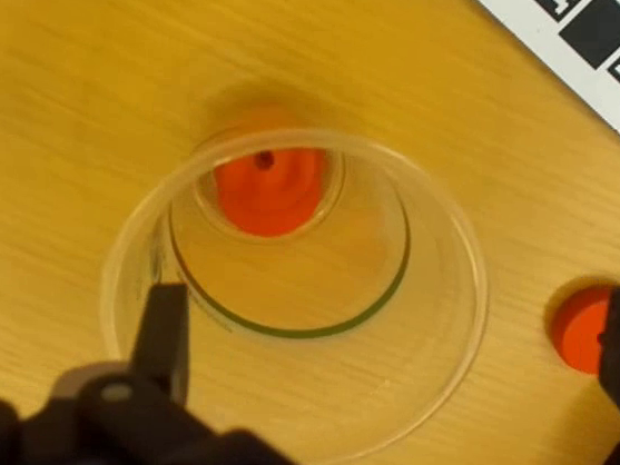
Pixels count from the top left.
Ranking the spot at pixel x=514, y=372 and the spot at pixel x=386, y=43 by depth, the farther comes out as the spot at pixel x=514, y=372.
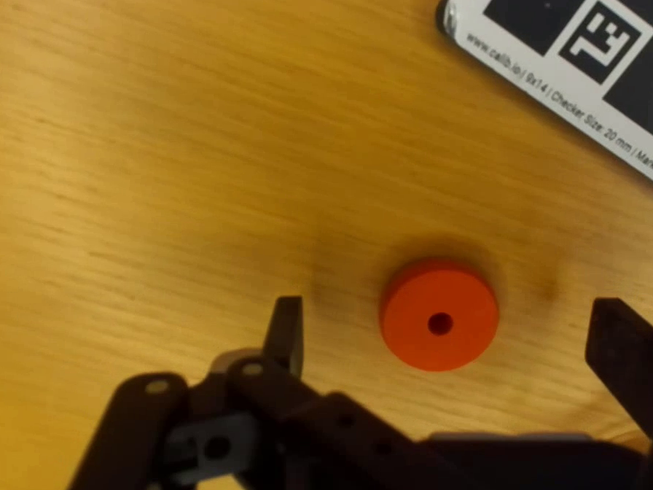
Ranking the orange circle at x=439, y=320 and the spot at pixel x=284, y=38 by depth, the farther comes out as the orange circle at x=439, y=320.
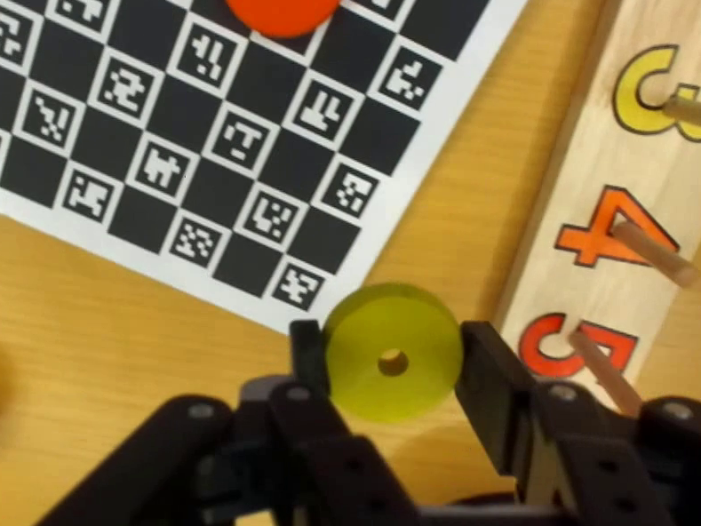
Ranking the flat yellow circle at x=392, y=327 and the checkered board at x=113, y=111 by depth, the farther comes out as the checkered board.
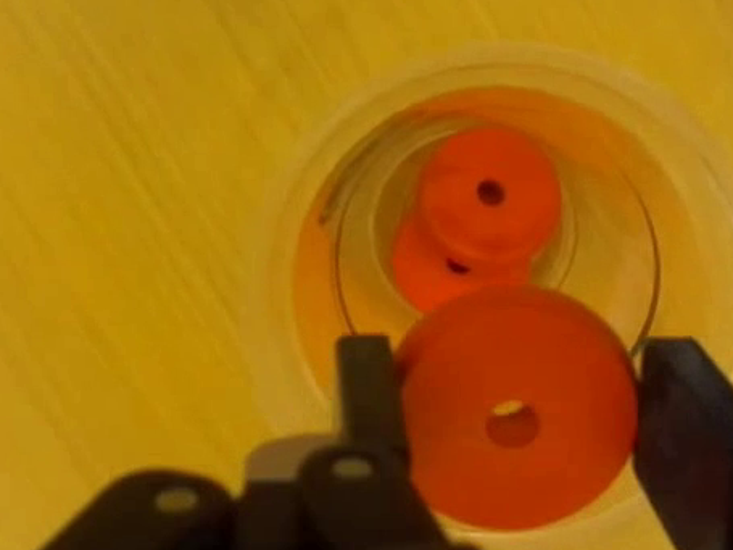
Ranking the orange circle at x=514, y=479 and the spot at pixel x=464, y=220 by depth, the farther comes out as the spot at pixel x=464, y=220.
